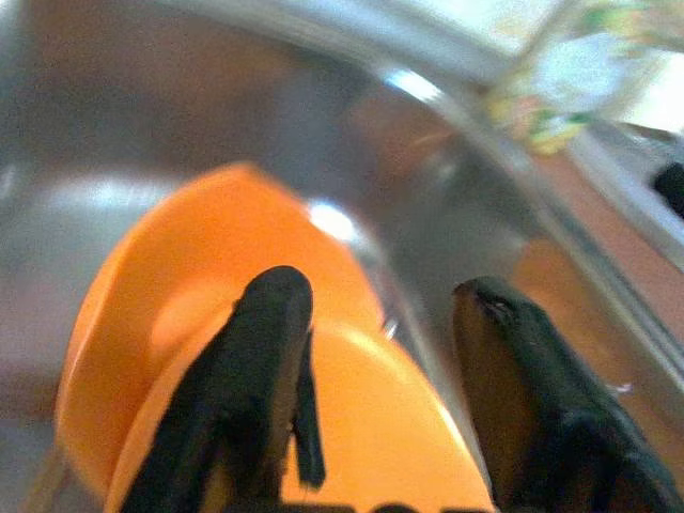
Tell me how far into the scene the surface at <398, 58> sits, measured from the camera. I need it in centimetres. Approximately 33.6 centimetres
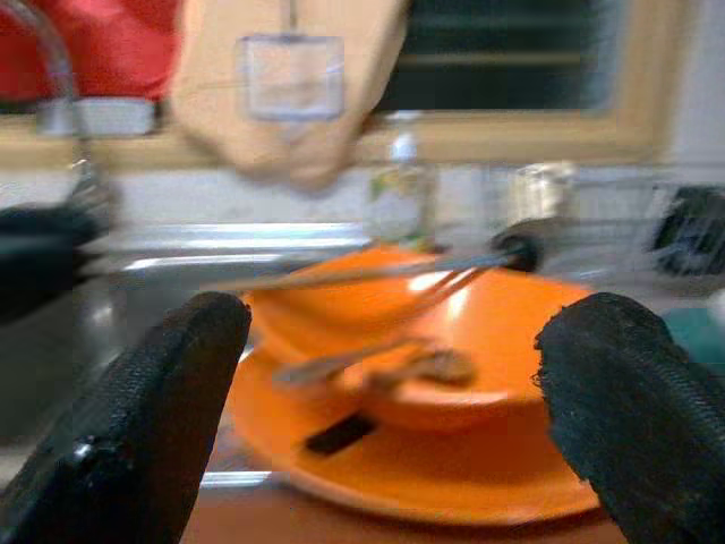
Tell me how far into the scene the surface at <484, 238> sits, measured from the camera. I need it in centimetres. Approximately 60.0 centimetres
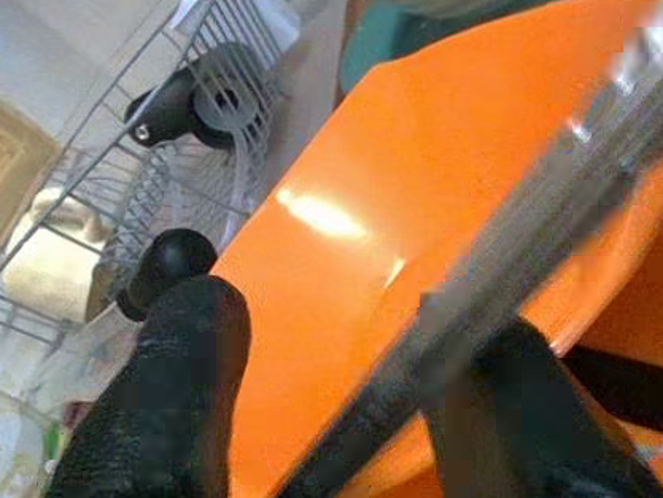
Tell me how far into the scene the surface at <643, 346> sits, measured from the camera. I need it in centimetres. Approximately 18.0 centimetres
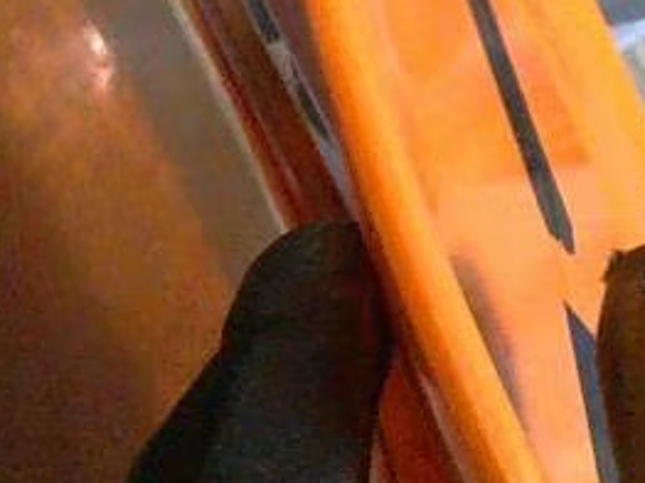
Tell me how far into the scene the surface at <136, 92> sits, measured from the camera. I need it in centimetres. Approximately 19.1 centimetres
